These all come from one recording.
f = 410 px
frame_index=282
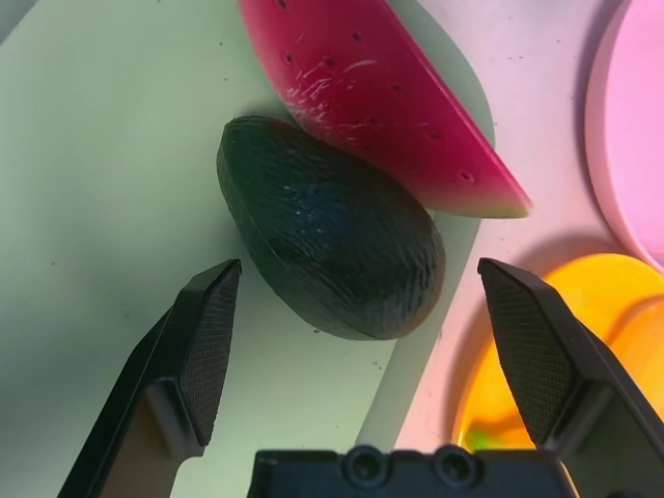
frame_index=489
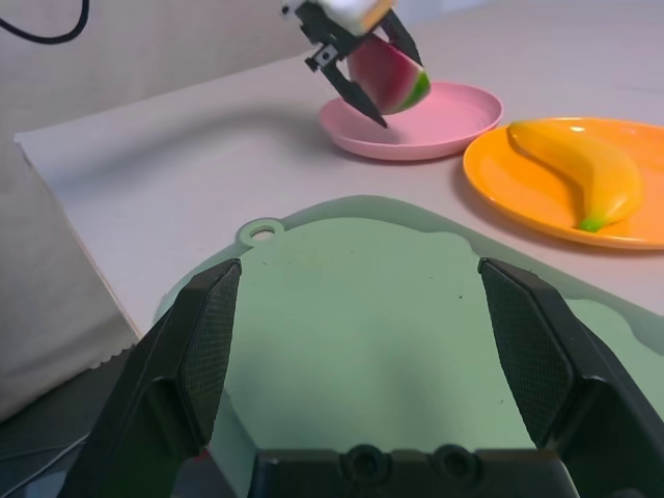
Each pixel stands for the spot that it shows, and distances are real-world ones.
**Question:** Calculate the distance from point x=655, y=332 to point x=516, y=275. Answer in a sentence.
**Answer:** distance from point x=655, y=332 to point x=516, y=275 is roughly 16.3 cm

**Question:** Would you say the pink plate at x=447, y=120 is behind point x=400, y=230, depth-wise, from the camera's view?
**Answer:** Yes

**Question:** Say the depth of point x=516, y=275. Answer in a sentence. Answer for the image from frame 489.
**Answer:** Point x=516, y=275 sits 10.5 cm from the camera.

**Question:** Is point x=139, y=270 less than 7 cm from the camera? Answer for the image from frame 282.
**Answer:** No

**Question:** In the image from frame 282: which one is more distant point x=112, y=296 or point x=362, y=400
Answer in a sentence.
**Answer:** Given point x=112, y=296 and point x=362, y=400, the farther one from the lens is point x=362, y=400.

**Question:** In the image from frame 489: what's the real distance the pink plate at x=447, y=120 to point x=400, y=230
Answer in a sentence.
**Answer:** The vector from the pink plate at x=447, y=120 to point x=400, y=230 has a length of 19.0 cm.

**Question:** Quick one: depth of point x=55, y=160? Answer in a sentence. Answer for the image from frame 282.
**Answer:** Measured from the camera, point x=55, y=160 is 13.5 cm away.

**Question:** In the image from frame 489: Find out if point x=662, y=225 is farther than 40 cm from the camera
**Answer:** No

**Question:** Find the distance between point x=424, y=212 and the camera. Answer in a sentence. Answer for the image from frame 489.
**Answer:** Seen from the camera, point x=424, y=212 lies at a depth of 31.3 cm.

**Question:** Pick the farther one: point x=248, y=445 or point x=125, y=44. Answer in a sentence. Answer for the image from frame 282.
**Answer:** Ranking point x=248, y=445 and point x=125, y=44 by depth, the farther comes out as point x=248, y=445.

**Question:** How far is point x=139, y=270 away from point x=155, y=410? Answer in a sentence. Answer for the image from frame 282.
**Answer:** Point x=155, y=410 lies at a distance from point x=139, y=270 of about 7.8 cm.

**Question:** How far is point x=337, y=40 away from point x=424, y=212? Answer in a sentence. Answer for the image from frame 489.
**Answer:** Measured in 3D, the distance from point x=337, y=40 to point x=424, y=212 is 15.8 cm.

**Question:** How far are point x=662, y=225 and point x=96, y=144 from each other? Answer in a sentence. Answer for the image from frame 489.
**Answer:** distance from point x=662, y=225 to point x=96, y=144 is roughly 54.5 cm

